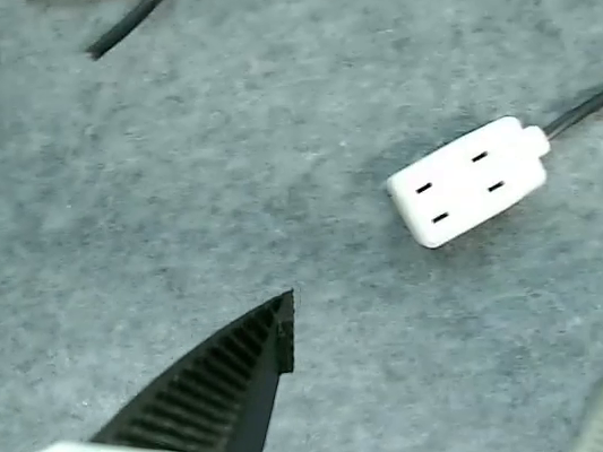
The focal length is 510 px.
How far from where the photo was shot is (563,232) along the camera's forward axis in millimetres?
190

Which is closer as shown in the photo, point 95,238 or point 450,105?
point 450,105

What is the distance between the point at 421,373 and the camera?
200 mm

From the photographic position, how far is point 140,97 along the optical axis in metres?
0.207

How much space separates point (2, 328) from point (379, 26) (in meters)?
0.197

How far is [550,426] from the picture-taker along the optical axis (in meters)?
0.196

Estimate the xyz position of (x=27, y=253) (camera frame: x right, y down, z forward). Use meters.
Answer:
(-0.114, 0.012, 0.216)

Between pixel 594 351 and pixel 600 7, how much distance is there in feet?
0.419

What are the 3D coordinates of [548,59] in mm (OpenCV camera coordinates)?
(91, -61, 187)

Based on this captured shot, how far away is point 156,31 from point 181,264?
9.3cm

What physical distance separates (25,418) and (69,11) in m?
0.170

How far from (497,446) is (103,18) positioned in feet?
0.752

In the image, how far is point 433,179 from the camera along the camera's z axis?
17.5 centimetres

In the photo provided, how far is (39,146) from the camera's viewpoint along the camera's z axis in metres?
0.213

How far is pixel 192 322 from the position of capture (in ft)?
0.684

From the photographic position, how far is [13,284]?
218 millimetres

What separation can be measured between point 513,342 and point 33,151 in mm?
206

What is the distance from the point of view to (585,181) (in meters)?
0.188

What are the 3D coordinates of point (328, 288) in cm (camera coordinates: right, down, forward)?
(1.1, 2.5, 20.2)
